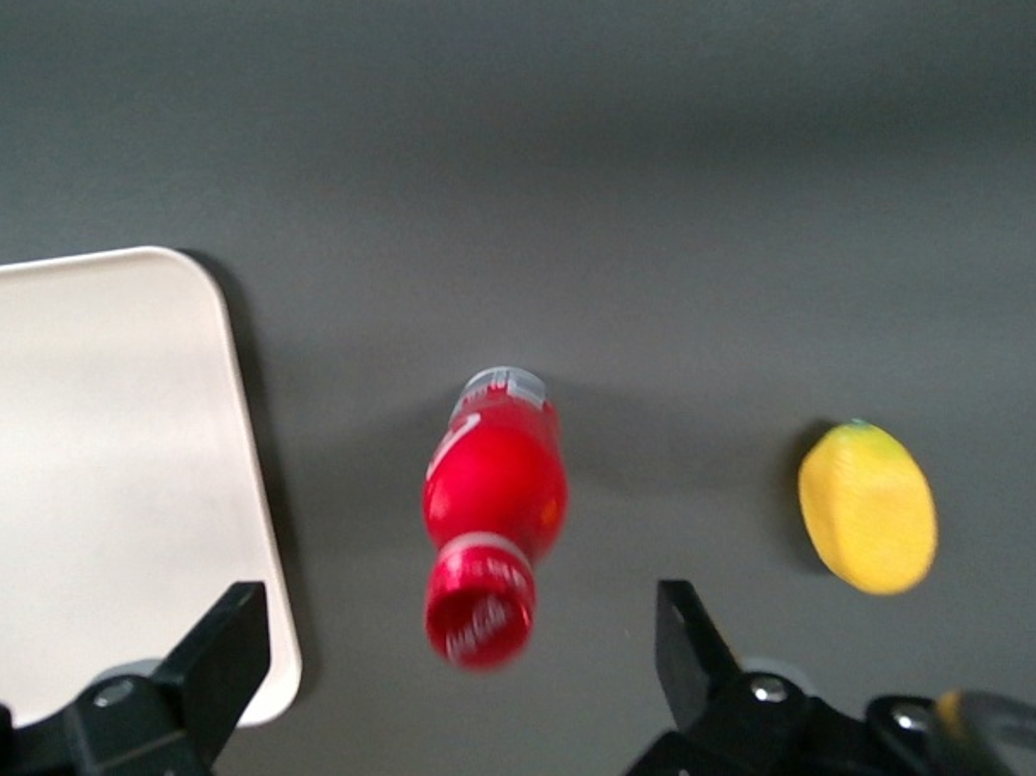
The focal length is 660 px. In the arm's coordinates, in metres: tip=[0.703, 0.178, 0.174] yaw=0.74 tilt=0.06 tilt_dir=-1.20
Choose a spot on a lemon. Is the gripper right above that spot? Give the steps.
Lemon: pixel (867, 510)
Going straight down, the gripper lands at: (456, 583)
Error right in the image ≈ 0.171 m
Error up in the image ≈ -0.038 m, after correcting for the viewing angle (in raw pixels, the point is above the landing spot)
Image right, in the arm's axes = (cos(yaw), sin(yaw)) = (cos(0.74), sin(0.74)) = (0.738, 0.674)
Image up, in the arm's axes = (-sin(yaw), cos(yaw)) = (-0.674, 0.738)
Move = error right × image right + error up × image up = 0.171 × (0.738, 0.674) + (-0.038) × (-0.674, 0.738) = (0.152, 0.087) m
New position = tip + move = (0.703, 0.178) + (0.152, 0.087) = (0.855, 0.265) m
Distance to move = √(0.152² + 0.087²) = 0.175 m
Lined up (within 0.02 m)? 0.175 ≥ 0.02, so no
